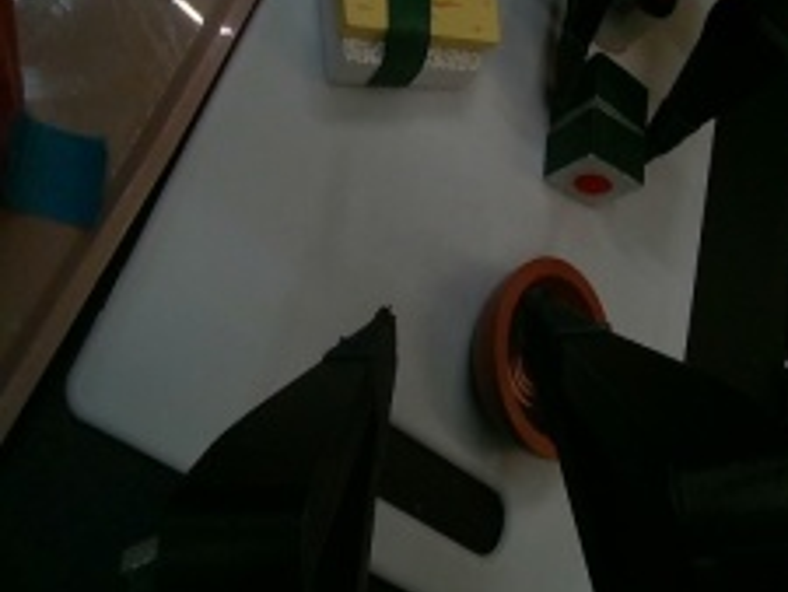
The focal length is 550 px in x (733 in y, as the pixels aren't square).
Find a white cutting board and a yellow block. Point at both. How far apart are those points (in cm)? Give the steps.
White cutting board: at (295, 204), depth ≈ 23.0 cm
Yellow block: at (464, 1), depth ≈ 24.6 cm
Offset across the image ≈ 9.9 cm
Depth offset = 24.6 - 23.0 = 1.6 cm
Straight-line distance = √(offset across the image² + depth offset²) = √(9.9² + 1.6²) = 10.0 cm
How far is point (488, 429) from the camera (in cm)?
25.7
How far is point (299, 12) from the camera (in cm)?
24.3
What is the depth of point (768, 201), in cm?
39.6
